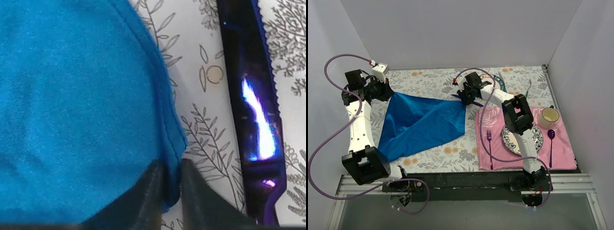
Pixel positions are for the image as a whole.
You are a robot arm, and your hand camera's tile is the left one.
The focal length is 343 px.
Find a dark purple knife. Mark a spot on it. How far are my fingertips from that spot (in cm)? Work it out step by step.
Where the fingertips would meet: pixel (172, 167), depth: about 14.9 cm
Dark purple knife: pixel (249, 76), depth: about 14.0 cm
Ahead = object depth - fingertip depth = 14.0 - 14.9 = -0.9 cm
Right of the fingertips: about 3.2 cm
Down from the fingertips: about -3.8 cm
Distance = sqrt(ahead^2 + right^2 + down^2) = sqrt((-0.9)^2 + 3.2^2 + (-3.8)^2) = 5.0 cm
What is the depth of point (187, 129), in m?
0.149
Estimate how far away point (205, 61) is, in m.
0.143
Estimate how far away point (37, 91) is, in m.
0.146
